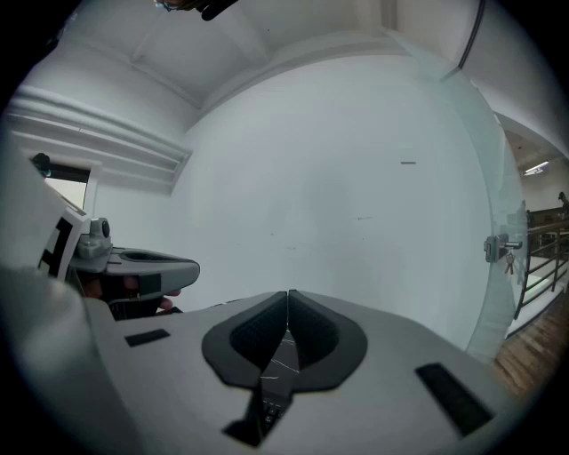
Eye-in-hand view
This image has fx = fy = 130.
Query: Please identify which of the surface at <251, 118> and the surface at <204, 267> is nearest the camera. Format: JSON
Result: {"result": "surface at <251, 118>"}
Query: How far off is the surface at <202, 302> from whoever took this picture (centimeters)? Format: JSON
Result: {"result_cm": 104.4}
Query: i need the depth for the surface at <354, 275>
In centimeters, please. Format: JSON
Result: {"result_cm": 60.6}
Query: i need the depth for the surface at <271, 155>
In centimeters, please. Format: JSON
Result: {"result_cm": 79.7}
